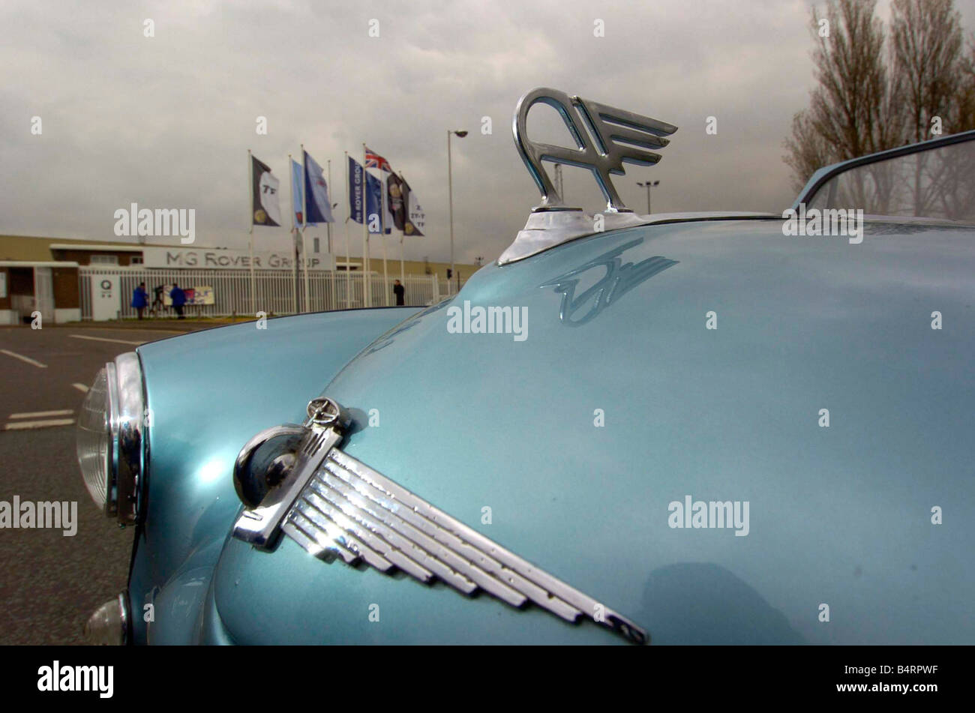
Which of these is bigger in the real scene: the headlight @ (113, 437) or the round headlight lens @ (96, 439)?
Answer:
the headlight
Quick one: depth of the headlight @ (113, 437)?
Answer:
approx. 113.7 cm
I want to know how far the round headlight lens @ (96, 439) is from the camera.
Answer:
approx. 115.5 cm
